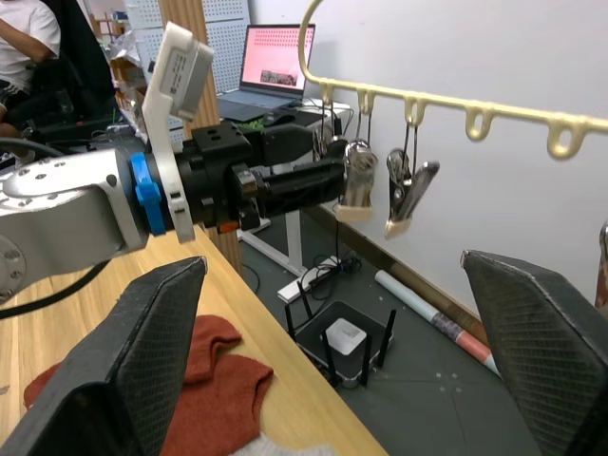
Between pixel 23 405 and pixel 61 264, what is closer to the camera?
pixel 61 264

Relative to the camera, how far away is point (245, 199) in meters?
0.213

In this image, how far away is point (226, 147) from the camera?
21.2cm

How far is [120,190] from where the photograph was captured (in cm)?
19.0

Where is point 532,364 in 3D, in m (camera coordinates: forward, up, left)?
(0.075, -0.028, -0.046)

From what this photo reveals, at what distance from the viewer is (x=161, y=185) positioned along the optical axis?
0.677ft

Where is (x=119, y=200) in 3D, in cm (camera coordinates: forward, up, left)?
(19.2, 1.3, 9.7)

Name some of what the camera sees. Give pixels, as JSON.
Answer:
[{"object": "laptop", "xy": [275, 64]}]

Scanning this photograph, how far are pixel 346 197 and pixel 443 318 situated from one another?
1237 mm

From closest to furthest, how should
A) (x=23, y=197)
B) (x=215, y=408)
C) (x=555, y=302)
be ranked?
(x=555, y=302), (x=23, y=197), (x=215, y=408)

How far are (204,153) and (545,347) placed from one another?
0.599 feet

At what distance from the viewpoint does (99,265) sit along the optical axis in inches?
9.38

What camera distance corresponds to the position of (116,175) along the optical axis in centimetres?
19.0

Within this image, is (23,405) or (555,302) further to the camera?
(23,405)

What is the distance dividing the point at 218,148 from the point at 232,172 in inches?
0.60

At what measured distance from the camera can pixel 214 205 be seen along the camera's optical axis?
0.726ft

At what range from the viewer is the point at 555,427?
0.068m
